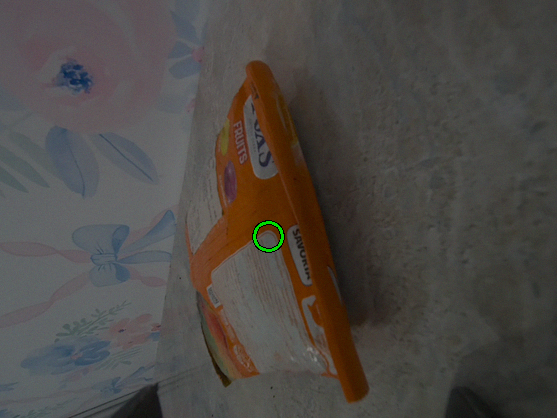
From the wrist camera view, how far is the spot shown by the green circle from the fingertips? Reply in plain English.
The spot shown by the green circle sits 0.059 meters from the gripper's fingertips.
